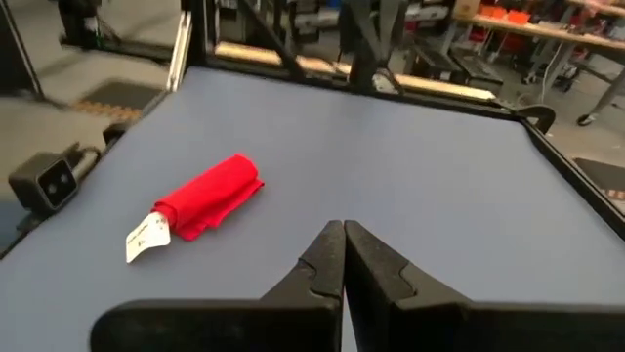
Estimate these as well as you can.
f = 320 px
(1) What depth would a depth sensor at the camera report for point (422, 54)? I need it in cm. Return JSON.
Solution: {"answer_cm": 232}
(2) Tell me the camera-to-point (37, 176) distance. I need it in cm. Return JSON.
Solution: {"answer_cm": 30}
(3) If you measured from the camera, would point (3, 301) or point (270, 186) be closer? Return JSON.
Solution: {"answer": "point (3, 301)"}
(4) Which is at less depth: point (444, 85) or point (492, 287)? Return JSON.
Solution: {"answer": "point (492, 287)"}
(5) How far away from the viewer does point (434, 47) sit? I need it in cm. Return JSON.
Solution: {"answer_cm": 274}
